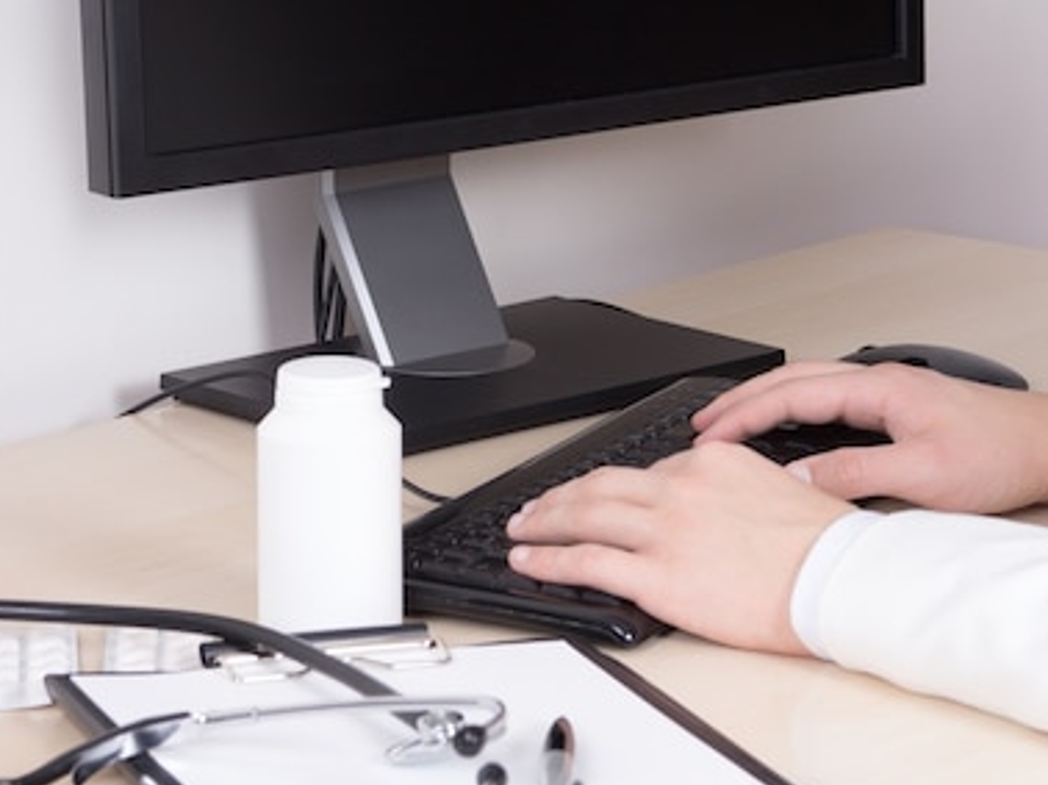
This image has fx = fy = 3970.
To grasp the white pill bottle at [328, 500], what opening width is needed?
[1] 4 centimeters [2] 2 centimeters [3] 6 centimeters [4] 3 centimeters
[3] 6 centimeters
i need the depth for the monitor stand at [461, 325]
[1] 222 centimeters [2] 436 centimeters
[1] 222 centimeters
From end to end, how long is the white pill bottle at [328, 500]?
[1] 6 centimeters [2] 22 centimeters [3] 12 centimeters
[3] 12 centimeters
Distance of the black keyboard at [483, 514] from the lens?
[1] 343 centimeters [2] 188 centimeters
[2] 188 centimeters
wondering how long the monitor stand at [461, 325] is
[1] 34 centimeters [2] 63 centimeters [3] 220 centimeters [4] 118 centimeters
[1] 34 centimeters
